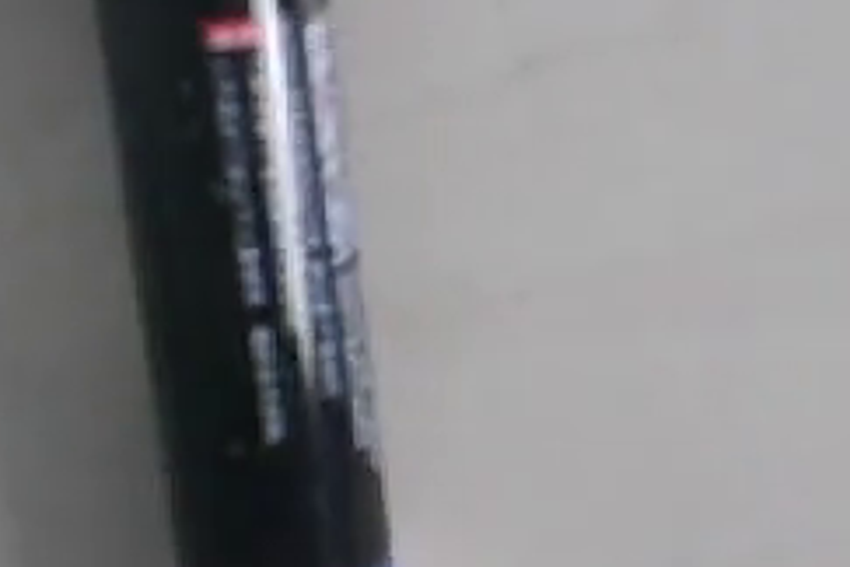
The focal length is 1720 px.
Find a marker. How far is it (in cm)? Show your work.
Pixel: (295, 565)
Edge pixels: (175, 540), (387, 514)
Apparent size = √((387 - 175)² + (540 - 514)²) = 214 px
Physical size ≈ 1.4 cm
Distance from the camera = focal length · physical size / apparent size = 1720 · 1.4 / 214 = 11.3 cm
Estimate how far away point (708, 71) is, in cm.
11.8
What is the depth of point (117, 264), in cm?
12.3
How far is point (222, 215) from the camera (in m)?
0.106
